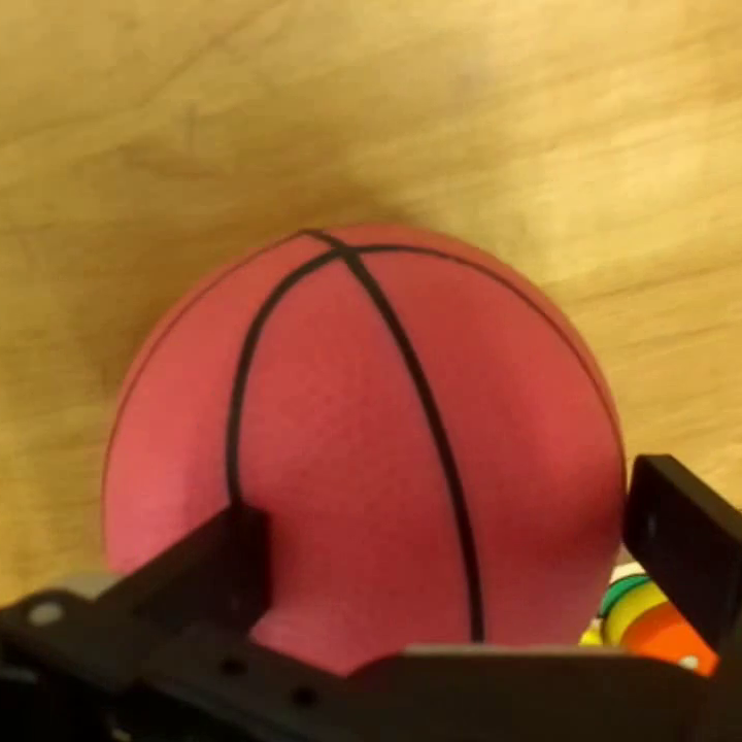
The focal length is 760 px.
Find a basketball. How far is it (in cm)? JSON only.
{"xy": [366, 393], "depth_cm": 13.6}
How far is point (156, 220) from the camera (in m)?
0.21
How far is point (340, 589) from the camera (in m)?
0.14
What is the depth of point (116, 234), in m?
0.21
